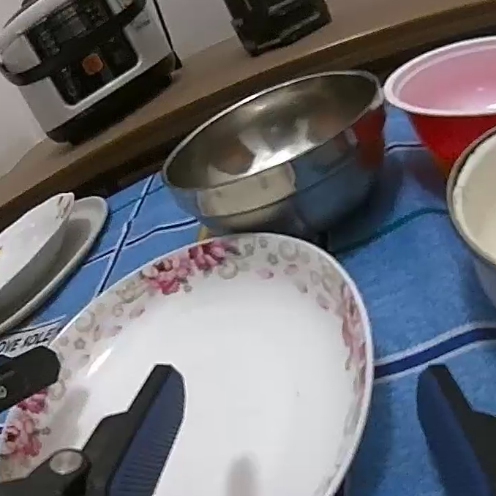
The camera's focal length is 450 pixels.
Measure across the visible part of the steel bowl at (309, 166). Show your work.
Real size: about 10.4 cm
Edge pixels: (178, 204), (382, 127)
Size in pixels = sqrt((382 - 178)^2 + (204 - 127)^2) = 218 px
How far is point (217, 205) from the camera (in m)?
0.204
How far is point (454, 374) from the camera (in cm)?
14.3
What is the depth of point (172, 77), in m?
0.597
